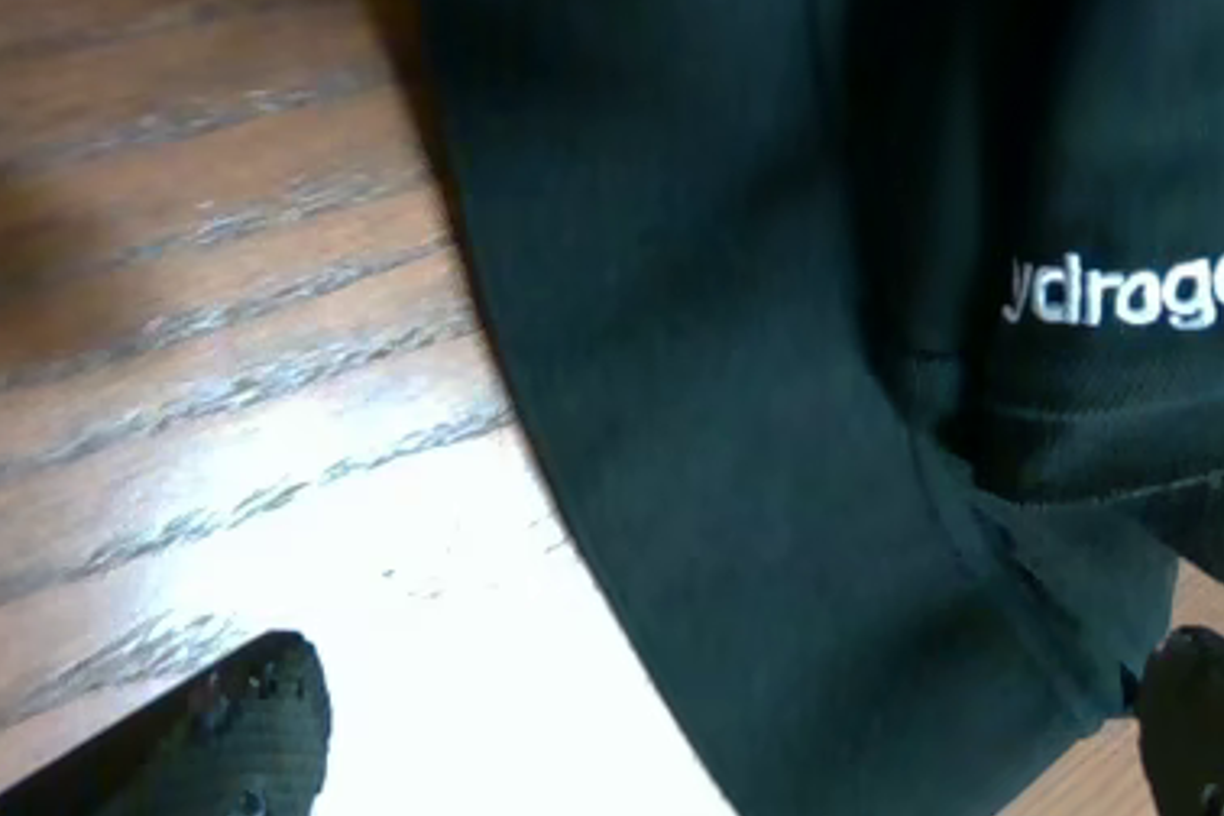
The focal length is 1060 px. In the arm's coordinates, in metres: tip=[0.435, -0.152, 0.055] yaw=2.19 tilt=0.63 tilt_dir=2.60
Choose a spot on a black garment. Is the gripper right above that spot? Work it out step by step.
Black garment: at (921, 8)
Going straight down, the gripper lands at: (477, 465)
Gap right in the picture ≈ 0.064 m
Gap up in the picture ≈ 0.064 m
Picture right, in the arm's axes = (cos(yaw), sin(yaw)) = (cos(2.19), sin(2.19)) = (-0.580, 0.814)
Picture up, in the arm's axes = (-sin(yaw), cos(yaw)) = (-0.814, -0.580)
Move = gap right × picture right + gap up × picture up = 0.064 × (-0.580, 0.814) + 0.064 × (-0.814, -0.580) = (-0.089, 0.015) m
New position = tip + move = (0.435, -0.152) + (-0.089, 0.015) = (0.346, -0.137) m
Distance to move = √((-0.089)² + 0.015²) = 0.090 m
Lined up (within 0.02 m)? 0.090 ≥ 0.02, so no
